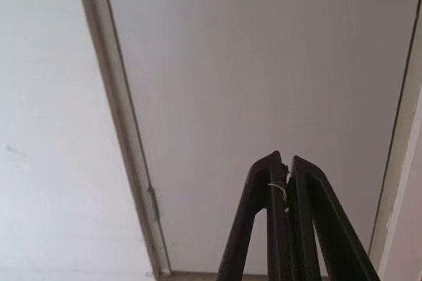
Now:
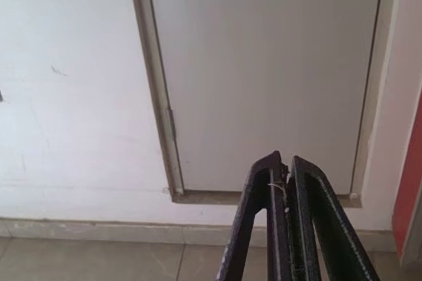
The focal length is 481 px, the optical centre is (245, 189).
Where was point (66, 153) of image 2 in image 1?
[31, 235]
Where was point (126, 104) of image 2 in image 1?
[98, 185]
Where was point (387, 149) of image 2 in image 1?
[410, 235]
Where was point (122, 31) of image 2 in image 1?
[90, 107]
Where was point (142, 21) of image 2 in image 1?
[114, 94]
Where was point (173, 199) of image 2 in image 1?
out of view
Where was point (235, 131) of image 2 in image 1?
[229, 212]
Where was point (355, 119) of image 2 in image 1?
[372, 201]
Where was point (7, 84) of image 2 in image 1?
out of view
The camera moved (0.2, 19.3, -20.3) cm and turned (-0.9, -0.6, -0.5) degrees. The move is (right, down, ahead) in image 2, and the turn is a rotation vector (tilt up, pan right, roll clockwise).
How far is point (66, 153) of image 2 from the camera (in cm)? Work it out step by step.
Match in image 1: (31, 235)
Lens distortion: small
Corrected for the turn = (31, 235) rotated by (0.9, 0.6, 0.5) degrees = (37, 225)
Disparity in y = 225 - 153 = 72 px
Pixels from centre = 225 - 189 = 36 px
Depth = (focal length * move down - pixels from centre * move ahead) / disparity = (481 * 19.3 - 36 * (-20.3)) / 72 = (9283.3 - (-730.8)) / 72 = 10014.1 / 72 = 139.1 cm
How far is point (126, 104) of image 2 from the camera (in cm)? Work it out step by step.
Match in image 1: (98, 185)
Lens distortion: small
Corrected for the turn = (98, 185) rotated by (0.9, 0.6, 0.5) degrees = (104, 176)
Disparity in y = 176 - 104 = 72 px
Pixels from centre = 176 - 189 = -13 px
Depth = (focal length * move down - pixels from centre * move ahead) / disparity = (481 * 19.3 - (-13) * (-20.3)) / 72 = (9283.3 - 263.9) / 72 = 9019.4 / 72 = 125.3 cm
